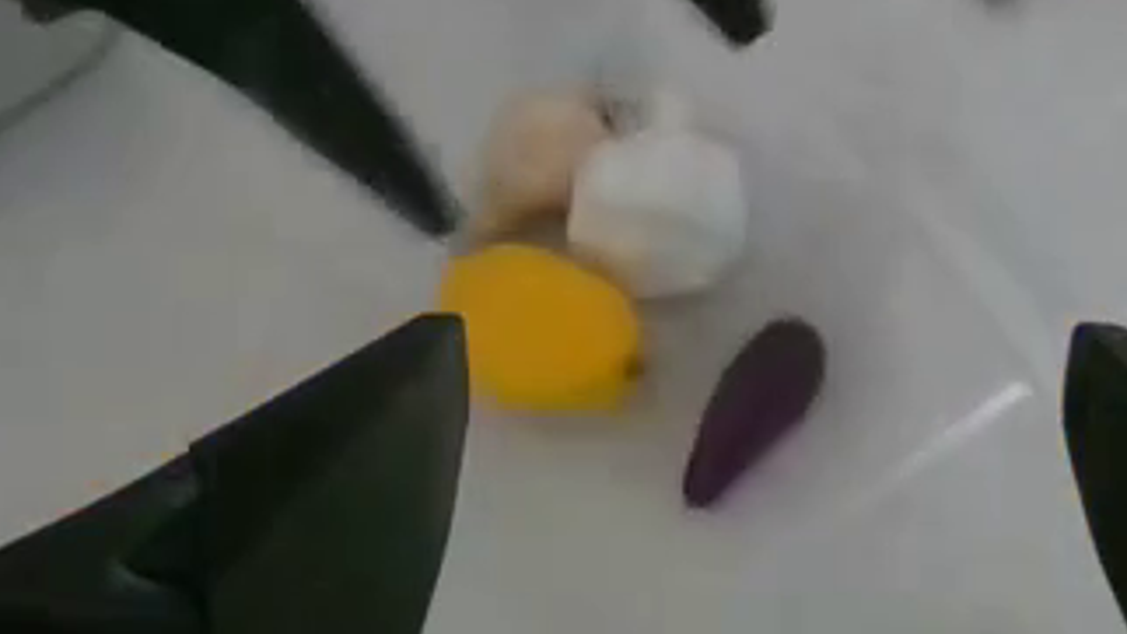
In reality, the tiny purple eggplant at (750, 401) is 0.9 in wide.
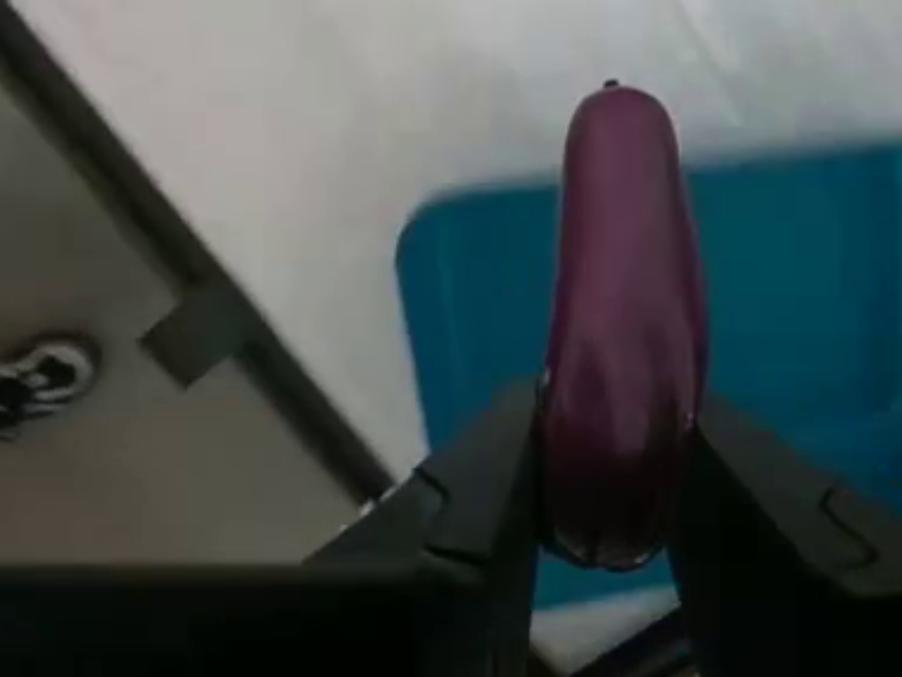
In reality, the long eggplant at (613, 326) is 0.8 in wide.
